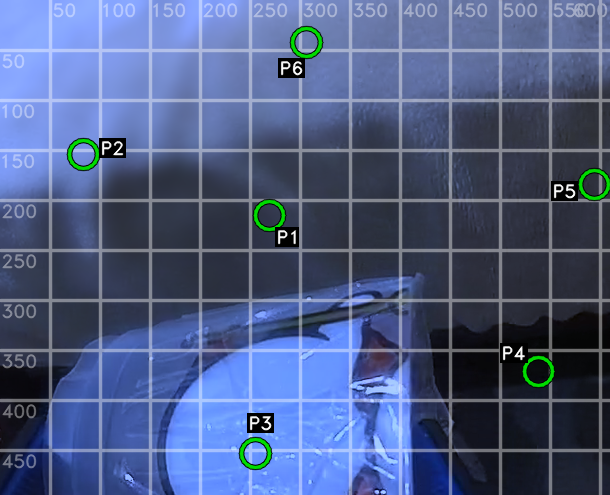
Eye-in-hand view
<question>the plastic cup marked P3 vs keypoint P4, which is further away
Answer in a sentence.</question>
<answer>Between the plastic cup marked P3 and keypoint P4, the one lying at greater depth is keypoint P4.</answer>
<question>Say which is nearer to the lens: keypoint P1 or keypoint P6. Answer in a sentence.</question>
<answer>Looking at keypoint P1 and keypoint P6, the camera sits closer to keypoint P6.</answer>
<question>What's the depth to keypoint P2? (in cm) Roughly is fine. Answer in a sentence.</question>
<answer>By my estimate, keypoint P2 is 19 cm from the camera.</answer>
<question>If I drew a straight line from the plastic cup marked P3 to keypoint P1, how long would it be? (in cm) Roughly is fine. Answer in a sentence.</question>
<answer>The distance of the plastic cup marked P3 from keypoint P1 is about 12 cm.</answer>
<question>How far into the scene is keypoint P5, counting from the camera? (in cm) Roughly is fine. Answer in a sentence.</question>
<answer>The z-distance from the camera to keypoint P5 is 17 cm.</answer>
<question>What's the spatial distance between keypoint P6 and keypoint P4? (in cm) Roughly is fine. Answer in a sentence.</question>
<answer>In the real scene, keypoint P6 and keypoint P4 are separated by 44 cm, point to point.</answer>
